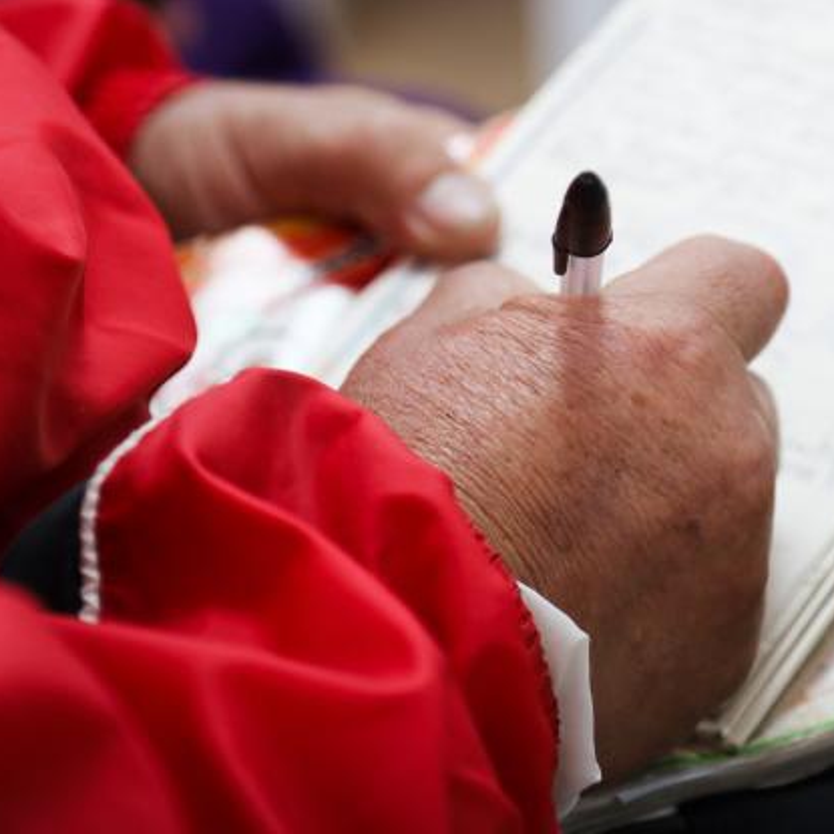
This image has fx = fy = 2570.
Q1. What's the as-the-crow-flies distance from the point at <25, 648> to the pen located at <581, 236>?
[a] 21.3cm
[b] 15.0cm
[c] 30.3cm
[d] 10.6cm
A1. b

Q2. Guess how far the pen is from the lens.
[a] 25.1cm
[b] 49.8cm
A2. b

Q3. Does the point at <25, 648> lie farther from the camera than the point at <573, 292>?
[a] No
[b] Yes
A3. a

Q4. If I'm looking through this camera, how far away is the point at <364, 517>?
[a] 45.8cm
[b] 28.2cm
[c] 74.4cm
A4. a

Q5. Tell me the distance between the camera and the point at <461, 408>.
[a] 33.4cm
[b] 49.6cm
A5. b

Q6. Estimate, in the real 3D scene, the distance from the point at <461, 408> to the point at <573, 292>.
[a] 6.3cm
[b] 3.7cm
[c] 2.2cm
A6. b

